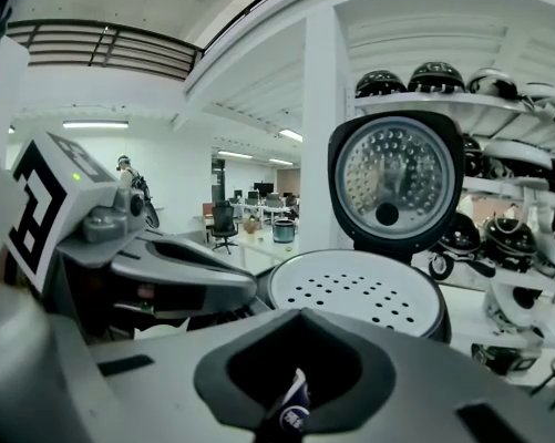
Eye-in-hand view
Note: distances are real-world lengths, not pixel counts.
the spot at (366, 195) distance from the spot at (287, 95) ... 2761 mm
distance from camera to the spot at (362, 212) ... 319 mm
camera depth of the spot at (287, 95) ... 2295 mm
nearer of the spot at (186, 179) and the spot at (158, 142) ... The spot at (158, 142)
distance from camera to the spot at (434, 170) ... 206 mm
